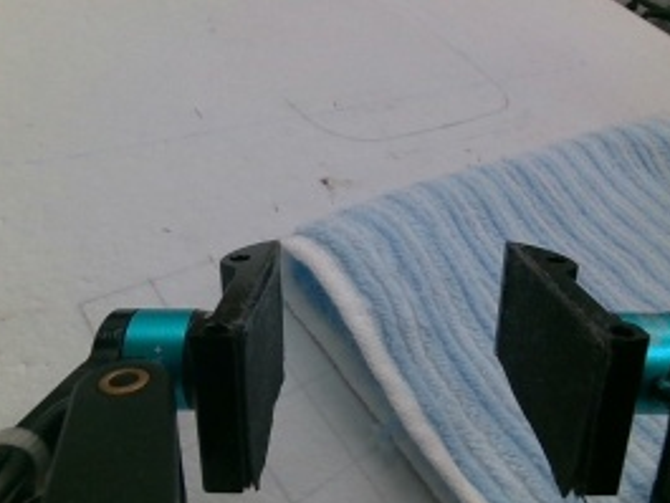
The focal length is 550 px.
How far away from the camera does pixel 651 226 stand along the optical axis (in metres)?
0.25

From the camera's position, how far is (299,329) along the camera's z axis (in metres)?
0.16

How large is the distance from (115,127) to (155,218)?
47 mm

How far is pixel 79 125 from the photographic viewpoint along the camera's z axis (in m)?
0.19

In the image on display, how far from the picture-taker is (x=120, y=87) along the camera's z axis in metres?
0.21

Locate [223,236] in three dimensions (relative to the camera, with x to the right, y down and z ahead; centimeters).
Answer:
(-3.5, -0.5, 17.5)

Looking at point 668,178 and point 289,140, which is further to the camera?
point 668,178

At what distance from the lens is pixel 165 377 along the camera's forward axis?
0.219ft

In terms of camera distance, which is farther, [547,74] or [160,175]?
[547,74]

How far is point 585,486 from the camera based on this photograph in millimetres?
75

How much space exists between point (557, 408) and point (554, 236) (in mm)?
153

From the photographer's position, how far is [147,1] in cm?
26.7

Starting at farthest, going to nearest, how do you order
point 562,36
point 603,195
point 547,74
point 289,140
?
point 562,36 → point 547,74 → point 603,195 → point 289,140

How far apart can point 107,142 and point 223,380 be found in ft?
0.48

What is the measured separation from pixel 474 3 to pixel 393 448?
37.9 centimetres

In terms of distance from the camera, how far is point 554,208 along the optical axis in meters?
0.23

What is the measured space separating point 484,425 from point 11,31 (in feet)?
0.74

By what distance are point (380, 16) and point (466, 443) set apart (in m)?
0.28

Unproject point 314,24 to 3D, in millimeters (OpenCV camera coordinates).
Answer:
(-11, -126, 306)

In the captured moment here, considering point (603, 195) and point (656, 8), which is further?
point (656, 8)

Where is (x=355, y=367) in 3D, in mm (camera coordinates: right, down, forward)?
(6, 33, 155)

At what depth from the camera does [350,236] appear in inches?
6.87

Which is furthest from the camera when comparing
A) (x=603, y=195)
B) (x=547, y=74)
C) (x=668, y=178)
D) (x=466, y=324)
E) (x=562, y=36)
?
(x=562, y=36)
